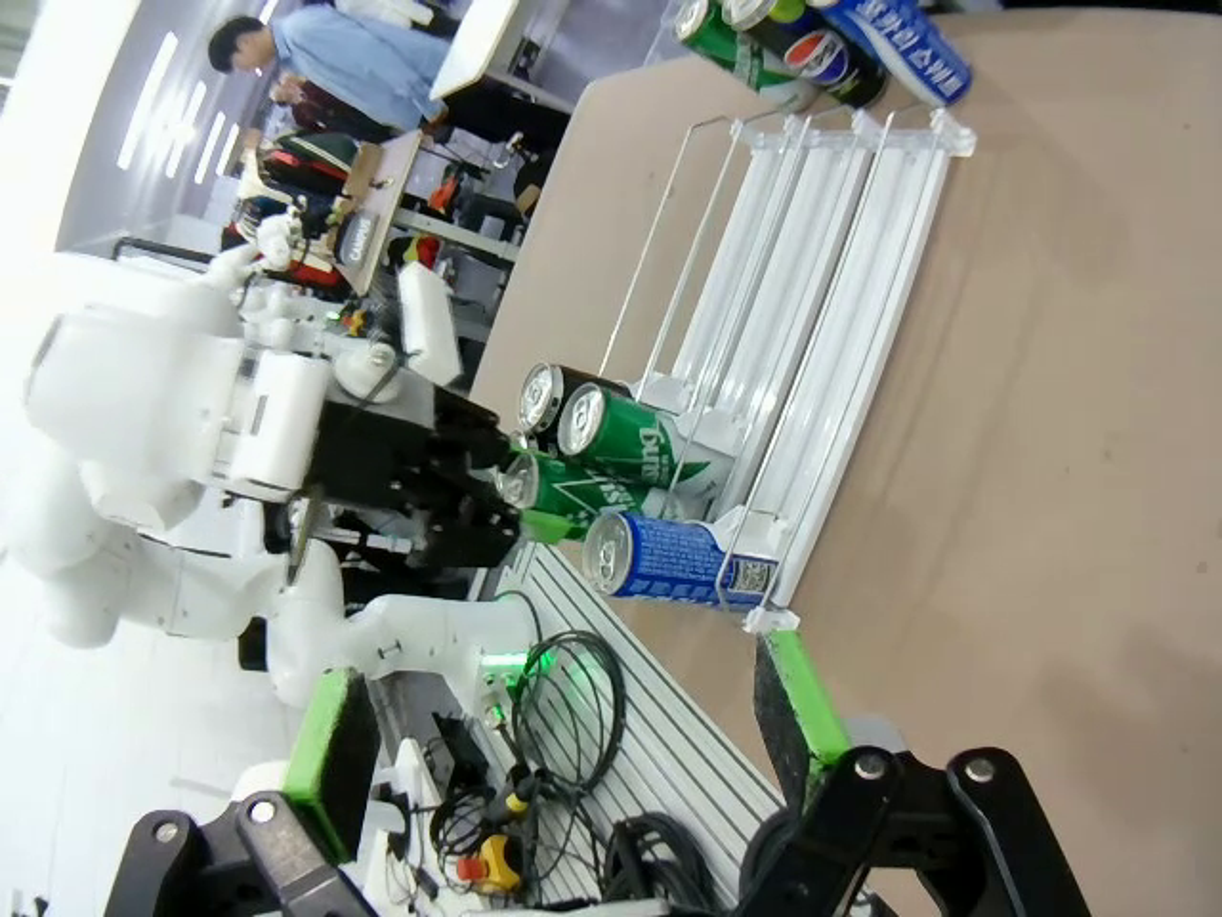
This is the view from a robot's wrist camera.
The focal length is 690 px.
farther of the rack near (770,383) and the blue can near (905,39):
the rack
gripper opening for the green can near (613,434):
0.051 m
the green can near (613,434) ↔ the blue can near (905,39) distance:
0.342 m
